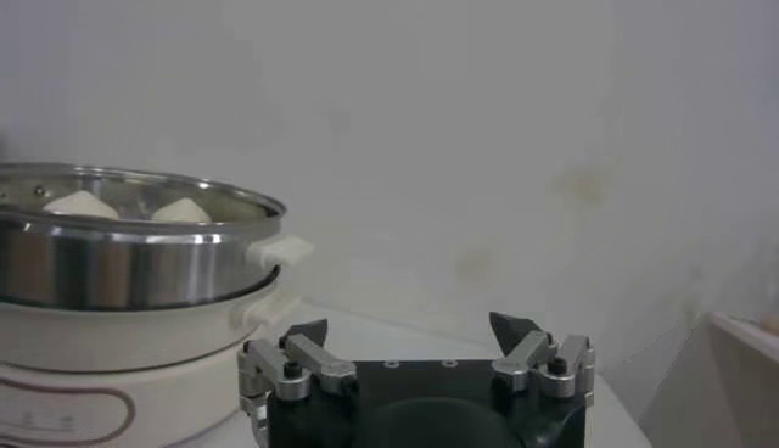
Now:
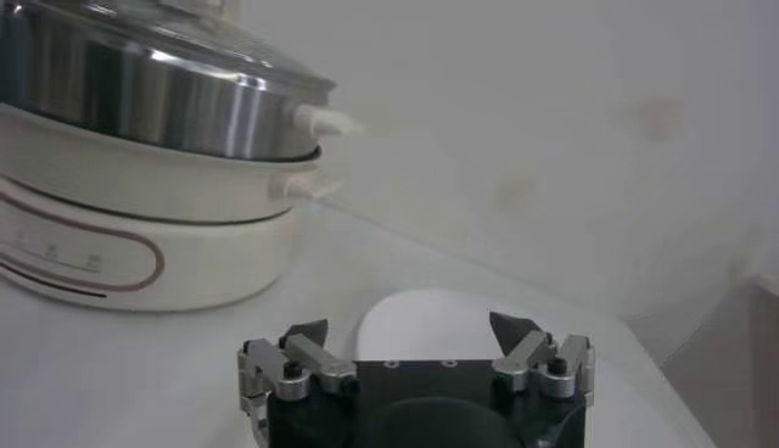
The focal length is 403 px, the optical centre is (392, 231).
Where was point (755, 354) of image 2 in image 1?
[727, 390]
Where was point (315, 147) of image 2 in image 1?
[274, 268]
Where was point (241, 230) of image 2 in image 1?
[208, 363]
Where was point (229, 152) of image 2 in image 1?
[190, 301]
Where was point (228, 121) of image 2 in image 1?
[185, 276]
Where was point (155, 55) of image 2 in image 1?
[115, 237]
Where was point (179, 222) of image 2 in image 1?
[148, 369]
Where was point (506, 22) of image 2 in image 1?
[439, 120]
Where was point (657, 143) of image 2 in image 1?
[592, 207]
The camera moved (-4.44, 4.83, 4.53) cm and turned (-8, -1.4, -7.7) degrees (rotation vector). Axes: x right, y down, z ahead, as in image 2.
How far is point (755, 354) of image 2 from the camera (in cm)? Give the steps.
Same point in image 1: (727, 390)
Lens distortion: small
With the camera's turn undone = (727, 390) rotated by (8, 1.4, 7.7) degrees = (706, 372)
Parallax in x = 706 - 755 = -49 px
Pixels from centre = 706 - 392 = 314 px
Depth = (focal length * move right - pixels from centre * move ahead) / parallax = (403 * (-4.44) - 314 * 4.53) / (-49) = (-1789.32 - 1422.42) / (-49) = -3211.74 / (-49) = 65.5 cm
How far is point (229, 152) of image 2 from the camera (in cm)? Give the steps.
Same point in image 1: (190, 301)
Lens distortion: small
With the camera's turn undone = (190, 301) rotated by (8, 1.4, 7.7) degrees = (200, 217)
Parallax in y = 217 - 152 = 65 px
Pixels from centre = 217 - 231 = -14 px
Depth = (focal length * move down - pixels from centre * move ahead) / parallax = (403 * 4.83 - (-14) * 4.53) / 65 = (1946.49 - (-63.42)) / 65 = 2009.91 / 65 = 30.9 cm
